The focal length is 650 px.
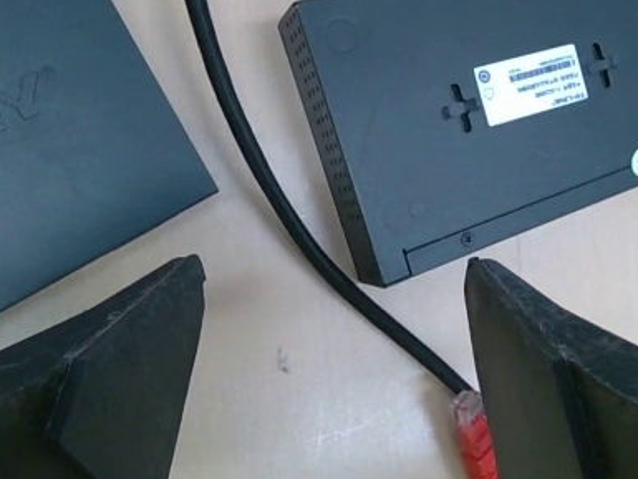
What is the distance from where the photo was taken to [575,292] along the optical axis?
26.7 centimetres

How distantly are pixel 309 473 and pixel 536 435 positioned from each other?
0.513ft

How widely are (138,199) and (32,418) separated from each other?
12.5cm

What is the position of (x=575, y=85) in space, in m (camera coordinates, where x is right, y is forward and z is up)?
(0.098, 0.239, 0.059)

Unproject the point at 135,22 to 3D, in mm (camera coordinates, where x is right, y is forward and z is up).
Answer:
(-62, 218, 73)

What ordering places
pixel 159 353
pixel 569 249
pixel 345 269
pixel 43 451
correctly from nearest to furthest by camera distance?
pixel 43 451 < pixel 159 353 < pixel 345 269 < pixel 569 249

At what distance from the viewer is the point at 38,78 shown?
7.37 inches

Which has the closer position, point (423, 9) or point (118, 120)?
point (118, 120)

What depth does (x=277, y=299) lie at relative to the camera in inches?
9.18

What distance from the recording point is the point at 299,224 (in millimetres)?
226

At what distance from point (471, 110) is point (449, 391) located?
108mm

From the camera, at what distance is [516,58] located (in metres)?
0.232

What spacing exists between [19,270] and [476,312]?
0.418 ft

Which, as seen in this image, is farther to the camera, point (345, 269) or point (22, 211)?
point (345, 269)

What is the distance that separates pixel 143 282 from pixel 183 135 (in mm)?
83

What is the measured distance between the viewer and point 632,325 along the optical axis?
10.83 inches

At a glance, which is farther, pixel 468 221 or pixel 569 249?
pixel 569 249

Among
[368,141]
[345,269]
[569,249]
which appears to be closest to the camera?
[368,141]

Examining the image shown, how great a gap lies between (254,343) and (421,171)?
3.30 inches

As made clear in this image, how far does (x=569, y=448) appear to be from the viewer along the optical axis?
0.079 m

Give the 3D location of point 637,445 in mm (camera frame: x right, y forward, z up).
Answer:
(30, 60, -19)

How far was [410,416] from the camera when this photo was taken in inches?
9.74

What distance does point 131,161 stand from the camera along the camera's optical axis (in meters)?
0.194
